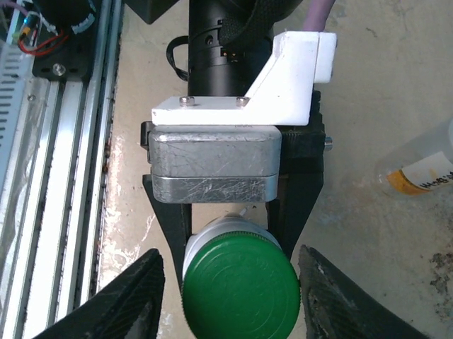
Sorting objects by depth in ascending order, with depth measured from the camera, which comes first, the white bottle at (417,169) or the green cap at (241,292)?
the green cap

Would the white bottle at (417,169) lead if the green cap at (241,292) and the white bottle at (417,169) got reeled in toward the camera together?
no

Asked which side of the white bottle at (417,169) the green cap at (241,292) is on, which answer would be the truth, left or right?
left

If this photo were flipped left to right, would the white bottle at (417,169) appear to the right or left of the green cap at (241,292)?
left

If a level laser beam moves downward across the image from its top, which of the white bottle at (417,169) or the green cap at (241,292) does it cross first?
the white bottle

